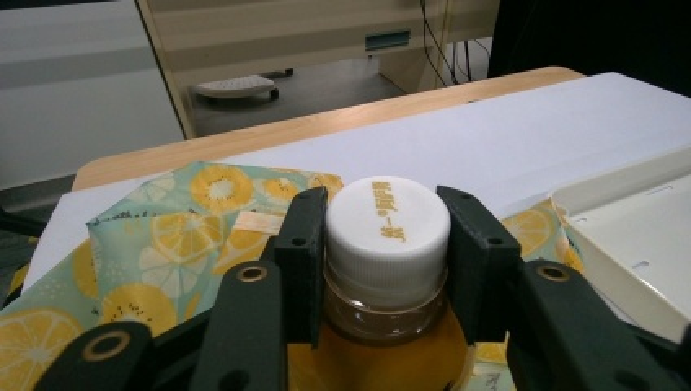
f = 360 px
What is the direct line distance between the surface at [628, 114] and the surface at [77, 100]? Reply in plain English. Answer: A string stretched from the surface at [628, 114] to the surface at [77, 100] would measure 147.8 centimetres.
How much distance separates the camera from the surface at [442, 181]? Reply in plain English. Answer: Relative to the camera, the surface at [442, 181] sits at a depth of 36.2 centimetres.
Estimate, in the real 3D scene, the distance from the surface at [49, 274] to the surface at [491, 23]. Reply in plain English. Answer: A straight line from the surface at [49, 274] to the surface at [491, 23] would be 184.7 centimetres long.
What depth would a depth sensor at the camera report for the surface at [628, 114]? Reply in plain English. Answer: In camera coordinates, the surface at [628, 114] has a depth of 46.2 centimetres.
